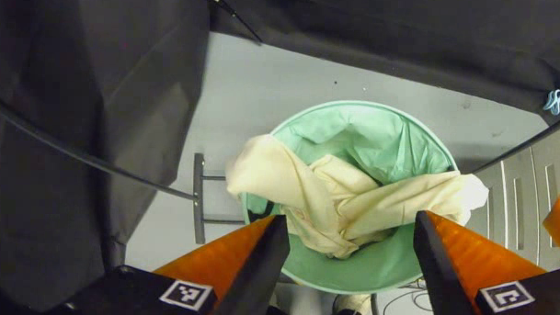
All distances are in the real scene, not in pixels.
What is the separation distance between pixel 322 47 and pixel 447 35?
0.427 meters

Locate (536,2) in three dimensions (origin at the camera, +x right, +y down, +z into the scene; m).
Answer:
(0.648, -0.427, 0.433)

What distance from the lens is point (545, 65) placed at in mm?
635

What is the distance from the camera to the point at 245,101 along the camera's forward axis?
1024 mm

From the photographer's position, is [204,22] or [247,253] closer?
[247,253]

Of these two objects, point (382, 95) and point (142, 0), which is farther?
point (382, 95)

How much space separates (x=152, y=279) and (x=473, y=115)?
1212 millimetres

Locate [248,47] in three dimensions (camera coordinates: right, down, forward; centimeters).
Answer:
(-13.6, -46.9, 105.7)

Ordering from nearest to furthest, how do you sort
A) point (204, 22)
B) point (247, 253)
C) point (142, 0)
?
point (247, 253), point (142, 0), point (204, 22)

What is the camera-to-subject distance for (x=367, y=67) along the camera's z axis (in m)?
0.966

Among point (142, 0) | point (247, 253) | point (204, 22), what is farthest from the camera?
point (204, 22)

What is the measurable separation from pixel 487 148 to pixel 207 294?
1188 millimetres

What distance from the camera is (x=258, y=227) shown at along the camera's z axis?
15.2cm

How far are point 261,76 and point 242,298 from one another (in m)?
1.019

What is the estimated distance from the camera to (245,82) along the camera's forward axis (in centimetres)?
103.7

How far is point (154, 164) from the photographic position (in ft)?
3.142

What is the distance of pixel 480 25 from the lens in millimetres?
605

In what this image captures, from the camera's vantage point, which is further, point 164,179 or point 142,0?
point 164,179

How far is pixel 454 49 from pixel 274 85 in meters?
0.640

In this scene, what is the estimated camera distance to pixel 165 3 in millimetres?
716

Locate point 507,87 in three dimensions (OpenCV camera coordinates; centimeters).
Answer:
(83.2, -25.8, 82.0)

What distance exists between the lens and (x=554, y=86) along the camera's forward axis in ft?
2.345

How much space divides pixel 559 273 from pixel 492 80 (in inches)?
41.86
